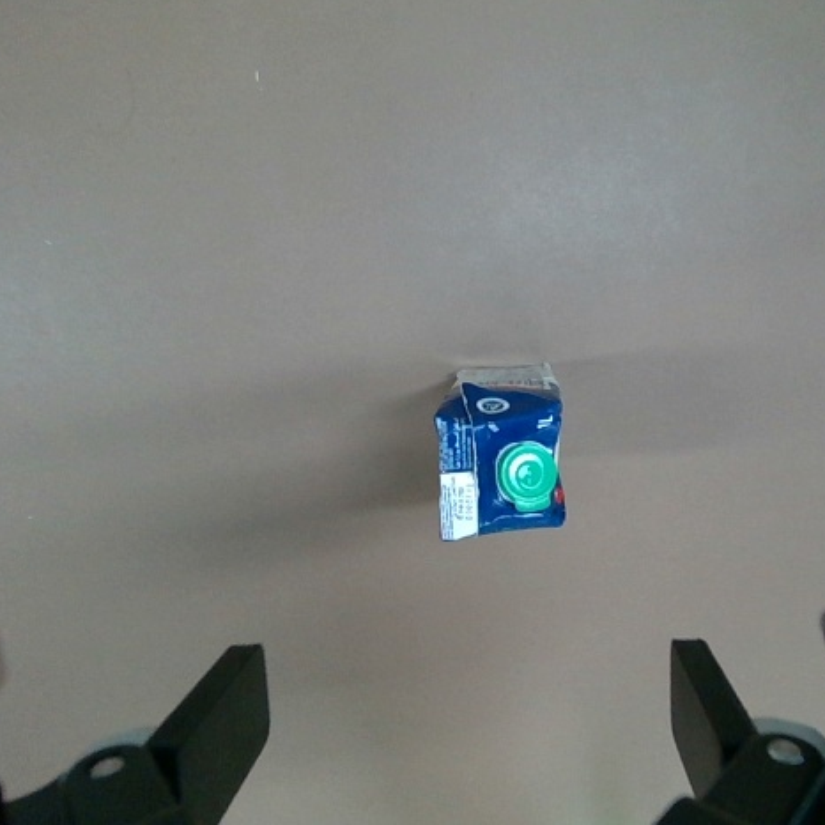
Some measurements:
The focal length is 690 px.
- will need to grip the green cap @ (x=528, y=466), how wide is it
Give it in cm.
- Approx. 3.1 centimeters
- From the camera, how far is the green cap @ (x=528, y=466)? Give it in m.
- Approx. 0.362 meters
